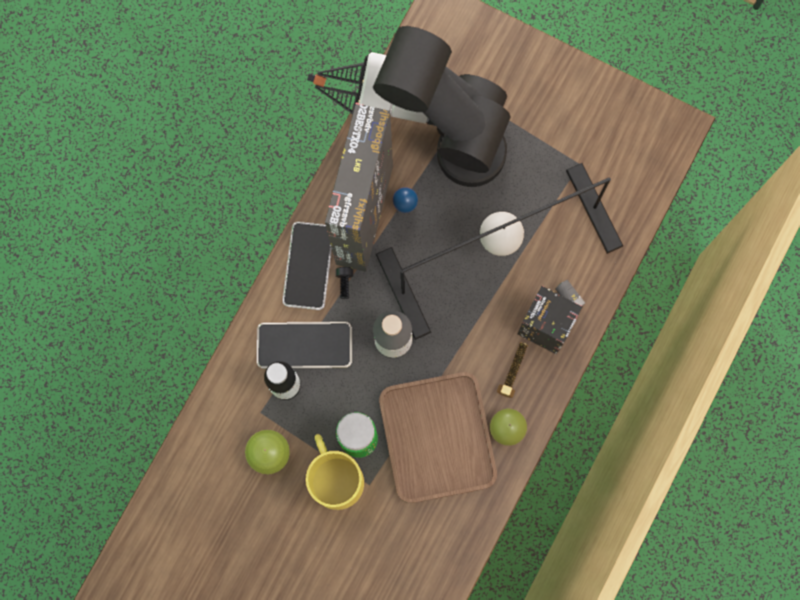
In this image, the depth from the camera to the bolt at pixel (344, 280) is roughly 7.5 ft.
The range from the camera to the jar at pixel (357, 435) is 6.9 ft.
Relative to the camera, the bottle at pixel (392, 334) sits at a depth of 7.0 ft.
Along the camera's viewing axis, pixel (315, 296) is 7.5 ft out.
